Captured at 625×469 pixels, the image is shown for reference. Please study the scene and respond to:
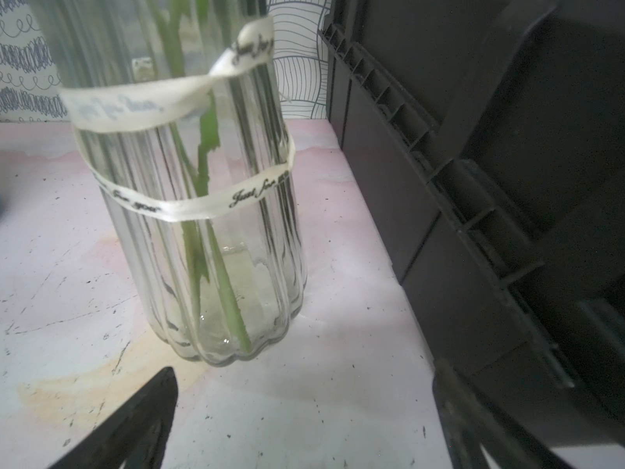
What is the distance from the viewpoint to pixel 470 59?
4.95 inches

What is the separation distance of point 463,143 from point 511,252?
0.050 metres

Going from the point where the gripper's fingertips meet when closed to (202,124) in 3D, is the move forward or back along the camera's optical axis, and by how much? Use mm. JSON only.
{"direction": "back", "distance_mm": 25}

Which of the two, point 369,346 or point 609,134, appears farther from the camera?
point 369,346

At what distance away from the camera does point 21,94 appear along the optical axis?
33.4cm

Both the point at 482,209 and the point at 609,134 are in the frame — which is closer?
the point at 609,134

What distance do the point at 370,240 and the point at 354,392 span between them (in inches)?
4.76

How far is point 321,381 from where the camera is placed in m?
0.166

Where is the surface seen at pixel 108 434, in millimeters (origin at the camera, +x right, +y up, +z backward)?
(-51, -46, -64)

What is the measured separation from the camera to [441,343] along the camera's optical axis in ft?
0.542

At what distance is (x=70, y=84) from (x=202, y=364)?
152 mm

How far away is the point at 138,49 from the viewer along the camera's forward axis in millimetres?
59

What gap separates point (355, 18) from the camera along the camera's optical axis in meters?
0.242

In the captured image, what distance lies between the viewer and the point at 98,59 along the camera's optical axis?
0.060 metres

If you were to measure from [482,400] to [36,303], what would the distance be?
26.5 centimetres

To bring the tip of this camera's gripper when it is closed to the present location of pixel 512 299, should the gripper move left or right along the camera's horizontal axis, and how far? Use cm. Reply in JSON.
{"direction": "right", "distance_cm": 7.3}

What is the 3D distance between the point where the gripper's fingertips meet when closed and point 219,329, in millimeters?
54

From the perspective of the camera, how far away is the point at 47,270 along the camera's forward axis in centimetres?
19.5

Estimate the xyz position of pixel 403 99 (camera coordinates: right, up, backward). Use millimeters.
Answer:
(57, 80, -167)

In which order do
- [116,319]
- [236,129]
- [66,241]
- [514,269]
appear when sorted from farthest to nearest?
[66,241] > [116,319] > [514,269] > [236,129]

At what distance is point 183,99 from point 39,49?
1.418 feet

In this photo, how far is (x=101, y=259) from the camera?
0.206m

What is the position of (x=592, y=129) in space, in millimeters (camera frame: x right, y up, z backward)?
(85, 30, -83)

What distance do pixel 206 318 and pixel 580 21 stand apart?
0.565 feet

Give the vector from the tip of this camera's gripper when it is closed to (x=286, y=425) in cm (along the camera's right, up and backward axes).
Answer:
(-1.2, -5.2, -5.4)

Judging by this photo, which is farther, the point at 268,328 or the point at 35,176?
the point at 35,176

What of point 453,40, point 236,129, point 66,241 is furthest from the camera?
point 66,241
